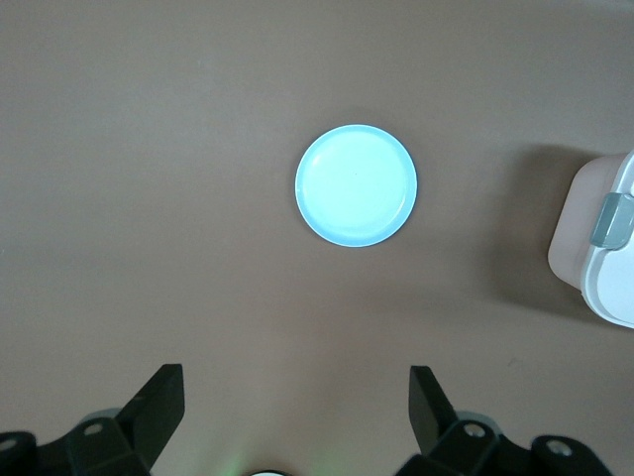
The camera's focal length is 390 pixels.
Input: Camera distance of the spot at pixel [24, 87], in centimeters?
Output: I'd say 60.0 cm.
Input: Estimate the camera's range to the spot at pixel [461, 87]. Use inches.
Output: Estimated at 22.6 in.
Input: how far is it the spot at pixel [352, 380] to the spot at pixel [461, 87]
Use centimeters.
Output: Just about 50.2 cm.
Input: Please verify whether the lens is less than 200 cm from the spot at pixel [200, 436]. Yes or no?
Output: yes
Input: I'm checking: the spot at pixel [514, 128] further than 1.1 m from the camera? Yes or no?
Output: no
